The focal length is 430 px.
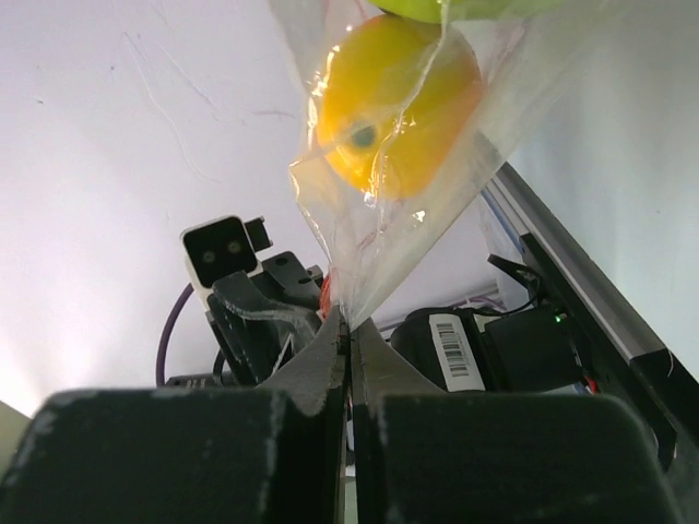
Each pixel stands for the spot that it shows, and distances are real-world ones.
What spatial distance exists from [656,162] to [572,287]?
162 mm

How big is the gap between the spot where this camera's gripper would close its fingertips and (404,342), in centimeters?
18.6

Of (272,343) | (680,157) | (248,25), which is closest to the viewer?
(680,157)

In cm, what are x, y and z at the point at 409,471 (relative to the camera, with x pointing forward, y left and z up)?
(3.1, -0.4, -1.5)

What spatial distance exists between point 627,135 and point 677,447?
6.86 inches

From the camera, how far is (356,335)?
112 millimetres

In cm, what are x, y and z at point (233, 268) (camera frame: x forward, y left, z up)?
(29.5, 8.4, -0.5)

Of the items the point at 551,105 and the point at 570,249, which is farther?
the point at 570,249

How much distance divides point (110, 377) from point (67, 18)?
1.957 ft

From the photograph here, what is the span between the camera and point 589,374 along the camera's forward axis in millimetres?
294

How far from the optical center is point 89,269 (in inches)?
24.66

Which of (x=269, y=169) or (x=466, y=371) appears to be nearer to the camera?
(x=466, y=371)

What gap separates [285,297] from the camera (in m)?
0.26

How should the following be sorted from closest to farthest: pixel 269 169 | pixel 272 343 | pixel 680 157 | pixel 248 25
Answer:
pixel 680 157
pixel 272 343
pixel 248 25
pixel 269 169

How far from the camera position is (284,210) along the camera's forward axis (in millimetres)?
594

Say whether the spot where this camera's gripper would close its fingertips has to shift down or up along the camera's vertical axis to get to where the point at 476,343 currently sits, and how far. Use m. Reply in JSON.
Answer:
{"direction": "down", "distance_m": 0.044}

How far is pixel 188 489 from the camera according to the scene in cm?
3.0

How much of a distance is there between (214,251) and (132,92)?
0.31 meters

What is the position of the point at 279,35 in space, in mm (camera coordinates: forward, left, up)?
(457, 81, 242)

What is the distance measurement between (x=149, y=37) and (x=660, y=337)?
521 millimetres

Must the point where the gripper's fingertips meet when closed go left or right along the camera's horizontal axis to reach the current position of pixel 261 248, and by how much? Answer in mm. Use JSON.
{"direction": "left", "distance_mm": 66}

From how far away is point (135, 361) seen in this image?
75.6 cm

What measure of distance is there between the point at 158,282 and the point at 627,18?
650mm

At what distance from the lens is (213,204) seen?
58.0 cm

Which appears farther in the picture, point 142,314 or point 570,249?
point 142,314

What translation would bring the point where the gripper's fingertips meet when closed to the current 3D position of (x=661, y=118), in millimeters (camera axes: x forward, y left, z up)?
(6, -114, 69)

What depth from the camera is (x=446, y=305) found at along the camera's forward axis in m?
0.74
